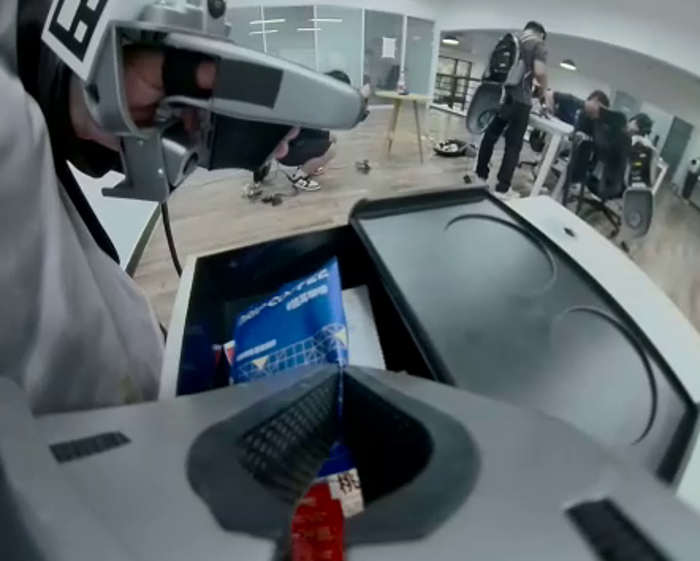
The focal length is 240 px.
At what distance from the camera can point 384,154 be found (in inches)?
99.22

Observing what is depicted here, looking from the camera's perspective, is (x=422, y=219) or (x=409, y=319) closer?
(x=409, y=319)

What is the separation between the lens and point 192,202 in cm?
178.4

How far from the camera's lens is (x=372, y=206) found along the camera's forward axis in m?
0.174

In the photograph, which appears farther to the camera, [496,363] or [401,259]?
[401,259]

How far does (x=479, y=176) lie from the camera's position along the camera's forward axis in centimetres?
199.9

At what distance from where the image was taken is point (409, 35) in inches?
139.62

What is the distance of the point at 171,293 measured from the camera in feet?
3.771

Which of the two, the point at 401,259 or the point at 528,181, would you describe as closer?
the point at 401,259

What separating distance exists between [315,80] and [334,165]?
2430 mm

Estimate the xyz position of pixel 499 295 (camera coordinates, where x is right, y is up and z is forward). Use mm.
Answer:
(84, -10, 123)

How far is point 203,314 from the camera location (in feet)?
0.500

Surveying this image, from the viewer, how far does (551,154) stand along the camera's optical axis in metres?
1.428

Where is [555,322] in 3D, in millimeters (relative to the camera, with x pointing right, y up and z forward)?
(114, -27, 111)

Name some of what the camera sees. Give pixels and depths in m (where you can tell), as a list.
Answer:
- black box (198, 298): 0.150 m
- small red packet (317, 528)

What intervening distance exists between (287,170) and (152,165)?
2.094 m

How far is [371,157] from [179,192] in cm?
204.7

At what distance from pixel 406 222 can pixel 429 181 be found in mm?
2209
